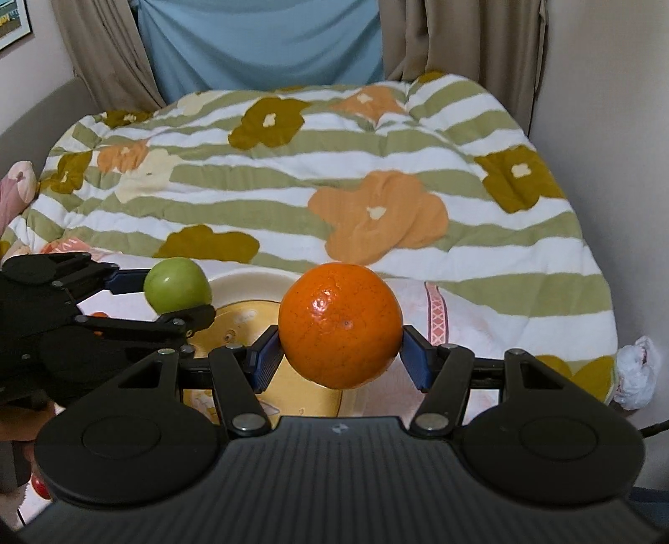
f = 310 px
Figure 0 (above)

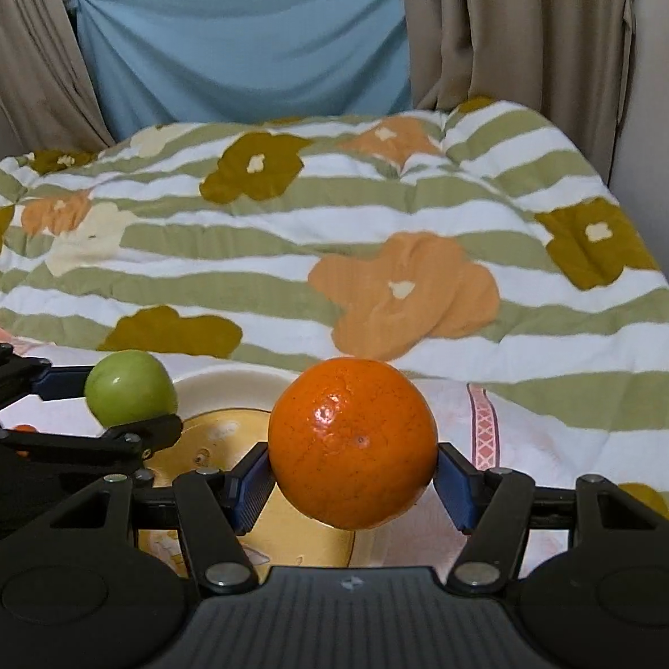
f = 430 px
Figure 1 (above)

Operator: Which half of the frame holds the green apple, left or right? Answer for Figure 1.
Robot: Left
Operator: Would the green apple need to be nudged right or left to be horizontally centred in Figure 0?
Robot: Right
